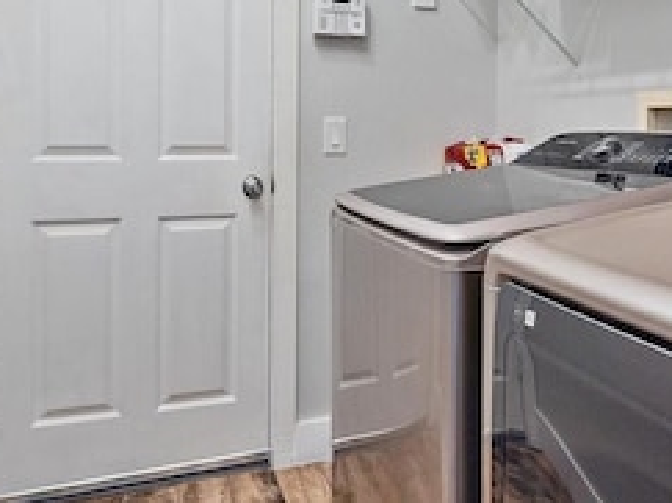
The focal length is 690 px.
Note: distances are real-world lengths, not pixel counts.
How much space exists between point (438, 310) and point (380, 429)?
1.20 feet

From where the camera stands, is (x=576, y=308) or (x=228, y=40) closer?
(x=576, y=308)

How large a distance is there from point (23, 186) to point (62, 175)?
108 millimetres

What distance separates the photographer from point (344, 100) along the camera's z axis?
7.75ft

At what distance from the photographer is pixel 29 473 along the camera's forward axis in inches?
90.0

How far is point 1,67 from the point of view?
2067 millimetres

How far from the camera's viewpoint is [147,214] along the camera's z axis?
7.38 ft

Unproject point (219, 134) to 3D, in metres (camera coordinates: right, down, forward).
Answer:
(-0.37, -0.40, 2.27)

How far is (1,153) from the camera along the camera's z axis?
212cm

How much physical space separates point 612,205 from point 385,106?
1.40m

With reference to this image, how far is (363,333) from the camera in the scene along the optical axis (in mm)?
1410

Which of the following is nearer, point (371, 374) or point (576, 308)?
point (576, 308)

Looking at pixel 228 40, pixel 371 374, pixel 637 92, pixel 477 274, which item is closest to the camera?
pixel 477 274

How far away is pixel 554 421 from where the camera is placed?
835 millimetres

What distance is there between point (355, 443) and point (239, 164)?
3.66 ft

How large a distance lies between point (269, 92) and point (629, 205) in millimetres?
1437

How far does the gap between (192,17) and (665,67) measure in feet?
4.71

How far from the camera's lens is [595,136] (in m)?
1.64

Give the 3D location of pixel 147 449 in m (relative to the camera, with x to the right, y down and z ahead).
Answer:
(-0.57, 0.59, 2.38)

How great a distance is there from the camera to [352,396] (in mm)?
1510

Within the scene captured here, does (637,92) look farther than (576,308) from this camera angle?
Yes

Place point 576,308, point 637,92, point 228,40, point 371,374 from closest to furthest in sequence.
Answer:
point 576,308
point 371,374
point 637,92
point 228,40

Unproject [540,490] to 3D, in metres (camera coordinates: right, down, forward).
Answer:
(0.26, 0.28, 0.88)
